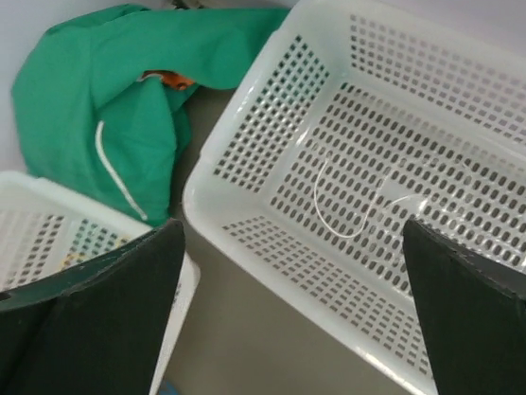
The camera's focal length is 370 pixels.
- the crumpled green cloth seen at <105, 109> side-to-side offset from the jaws: left 20.8 cm
- forward reach from the gripper tips to the crumpled green cloth seen at <105, 109>: 23.3 cm
